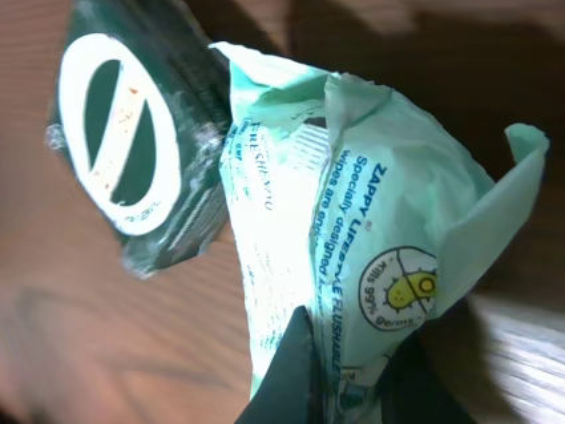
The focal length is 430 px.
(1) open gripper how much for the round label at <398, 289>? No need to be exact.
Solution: Around 12 mm, I'd say.
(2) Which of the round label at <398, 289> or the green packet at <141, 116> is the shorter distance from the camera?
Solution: It looks like the round label is nearer.
